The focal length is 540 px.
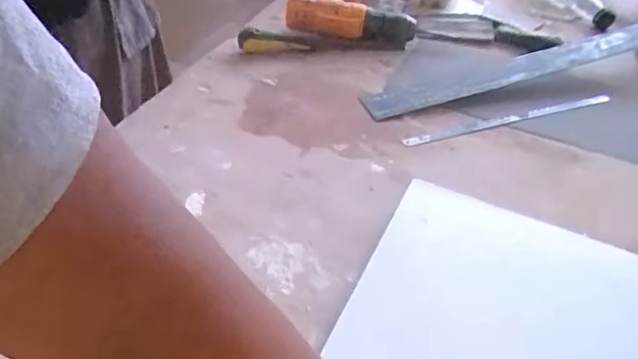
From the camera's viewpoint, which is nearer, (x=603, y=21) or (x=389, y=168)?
(x=389, y=168)

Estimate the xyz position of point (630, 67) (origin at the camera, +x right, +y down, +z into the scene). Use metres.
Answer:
(0.439, -0.158, 0.756)

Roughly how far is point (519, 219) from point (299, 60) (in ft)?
1.270

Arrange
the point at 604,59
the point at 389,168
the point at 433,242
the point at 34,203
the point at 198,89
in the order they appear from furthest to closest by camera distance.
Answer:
the point at 604,59 → the point at 198,89 → the point at 389,168 → the point at 433,242 → the point at 34,203

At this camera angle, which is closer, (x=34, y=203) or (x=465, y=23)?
(x=34, y=203)

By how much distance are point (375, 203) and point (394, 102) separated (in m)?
0.183

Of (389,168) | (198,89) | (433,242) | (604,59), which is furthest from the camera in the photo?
(604,59)

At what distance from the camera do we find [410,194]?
1.754 feet

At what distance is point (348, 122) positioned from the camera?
644 millimetres

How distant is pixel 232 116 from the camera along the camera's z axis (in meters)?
0.634

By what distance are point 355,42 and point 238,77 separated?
18.5 centimetres

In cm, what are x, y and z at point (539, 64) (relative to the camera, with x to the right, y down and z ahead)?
(29.7, -15.6, 72.6)

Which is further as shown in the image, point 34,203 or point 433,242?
point 433,242

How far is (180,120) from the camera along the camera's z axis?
627mm

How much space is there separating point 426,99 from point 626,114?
274mm

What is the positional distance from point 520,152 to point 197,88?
0.402 meters

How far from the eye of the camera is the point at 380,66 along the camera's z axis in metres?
0.757

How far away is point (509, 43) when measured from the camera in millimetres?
798

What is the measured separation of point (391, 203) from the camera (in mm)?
550

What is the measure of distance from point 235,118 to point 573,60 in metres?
0.470

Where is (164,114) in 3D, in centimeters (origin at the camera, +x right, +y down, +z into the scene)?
(-18.2, -7.7, 63.3)

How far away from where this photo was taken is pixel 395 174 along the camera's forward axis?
1.936ft

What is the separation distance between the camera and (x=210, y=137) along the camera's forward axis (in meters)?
0.602
